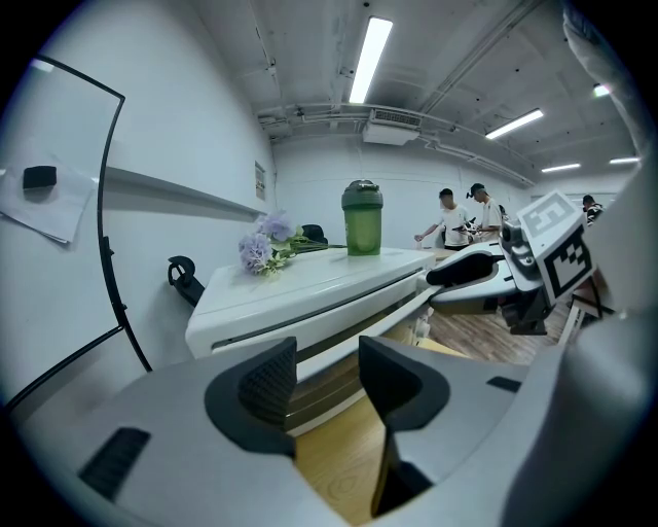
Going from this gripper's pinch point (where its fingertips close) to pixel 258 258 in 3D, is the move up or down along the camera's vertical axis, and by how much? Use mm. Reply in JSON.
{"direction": "up", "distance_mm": 57}

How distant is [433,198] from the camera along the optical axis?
3.07m

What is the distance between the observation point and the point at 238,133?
4.624ft

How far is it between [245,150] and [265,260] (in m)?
2.29

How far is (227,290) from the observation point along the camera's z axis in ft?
0.55

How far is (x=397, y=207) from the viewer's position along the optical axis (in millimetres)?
3094

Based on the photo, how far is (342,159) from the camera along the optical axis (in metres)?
2.91

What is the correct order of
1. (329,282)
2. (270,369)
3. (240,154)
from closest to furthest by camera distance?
1. (270,369)
2. (329,282)
3. (240,154)

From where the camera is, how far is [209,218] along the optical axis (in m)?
1.27

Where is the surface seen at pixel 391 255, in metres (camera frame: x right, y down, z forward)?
(0.128, -0.011, 0.299)

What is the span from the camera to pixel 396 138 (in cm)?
249.6

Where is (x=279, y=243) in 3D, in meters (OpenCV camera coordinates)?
(-0.079, -0.029, 0.248)

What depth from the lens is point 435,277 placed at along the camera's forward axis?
7.70 inches

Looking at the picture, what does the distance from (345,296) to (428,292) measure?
11.5cm

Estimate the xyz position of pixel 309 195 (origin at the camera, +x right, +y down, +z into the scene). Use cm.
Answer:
(-35.8, -136.2, 302.9)

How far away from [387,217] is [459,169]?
102.17 inches

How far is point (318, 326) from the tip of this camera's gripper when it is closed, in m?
0.05

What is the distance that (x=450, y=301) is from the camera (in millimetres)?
141

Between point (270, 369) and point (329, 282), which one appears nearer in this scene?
point (270, 369)

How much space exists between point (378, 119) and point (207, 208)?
9.553ft

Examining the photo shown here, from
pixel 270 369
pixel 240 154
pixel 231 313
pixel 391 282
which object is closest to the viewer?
pixel 270 369

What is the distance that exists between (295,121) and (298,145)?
1.856 feet

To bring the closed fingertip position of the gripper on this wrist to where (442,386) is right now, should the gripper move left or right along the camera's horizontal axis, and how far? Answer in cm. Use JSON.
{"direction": "right", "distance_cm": 3.9}

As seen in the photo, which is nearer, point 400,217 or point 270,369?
point 270,369

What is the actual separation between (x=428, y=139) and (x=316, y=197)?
267.1 cm

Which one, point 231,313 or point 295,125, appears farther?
point 295,125

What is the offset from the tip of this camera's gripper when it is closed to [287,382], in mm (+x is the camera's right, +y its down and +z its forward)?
(-35, 28, -23)
